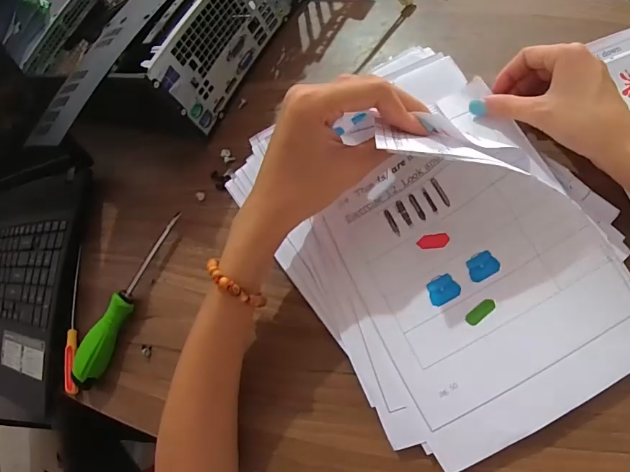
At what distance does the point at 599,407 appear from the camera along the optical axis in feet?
0.665

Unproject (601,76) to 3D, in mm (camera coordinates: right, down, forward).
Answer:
(160, -100, 210)

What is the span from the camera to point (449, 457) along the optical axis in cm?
22.4

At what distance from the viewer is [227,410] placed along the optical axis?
0.865 ft

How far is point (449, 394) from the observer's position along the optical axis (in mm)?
233

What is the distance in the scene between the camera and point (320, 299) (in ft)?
0.943

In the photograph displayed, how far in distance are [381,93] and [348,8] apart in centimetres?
22.6

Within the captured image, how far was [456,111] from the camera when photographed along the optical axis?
29.5 centimetres

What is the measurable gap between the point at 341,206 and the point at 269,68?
0.185 m

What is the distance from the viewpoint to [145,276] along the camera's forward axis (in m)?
0.369

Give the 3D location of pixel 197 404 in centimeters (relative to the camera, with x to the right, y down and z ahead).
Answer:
(-7.7, 9.7, 25.2)

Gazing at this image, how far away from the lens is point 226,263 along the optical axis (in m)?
0.259

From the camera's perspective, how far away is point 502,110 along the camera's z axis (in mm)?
262

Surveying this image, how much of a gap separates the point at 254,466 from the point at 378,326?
136 millimetres

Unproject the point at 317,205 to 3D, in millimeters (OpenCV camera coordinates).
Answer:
(1, -17, 254)
